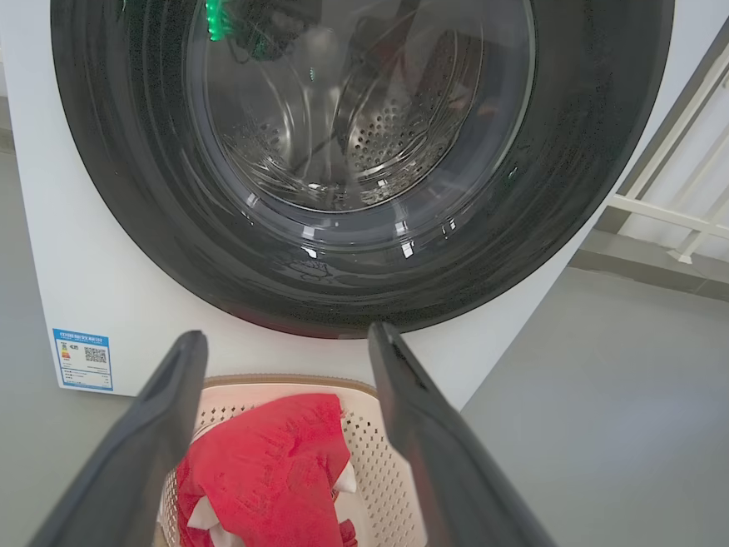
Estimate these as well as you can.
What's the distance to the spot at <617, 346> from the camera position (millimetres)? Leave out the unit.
1067

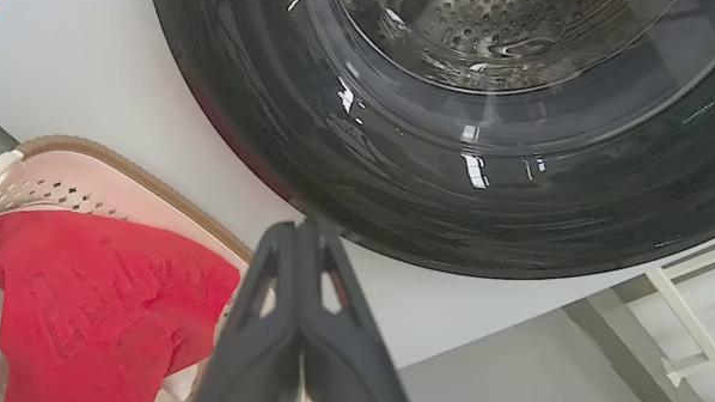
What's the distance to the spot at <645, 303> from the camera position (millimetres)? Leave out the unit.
1689

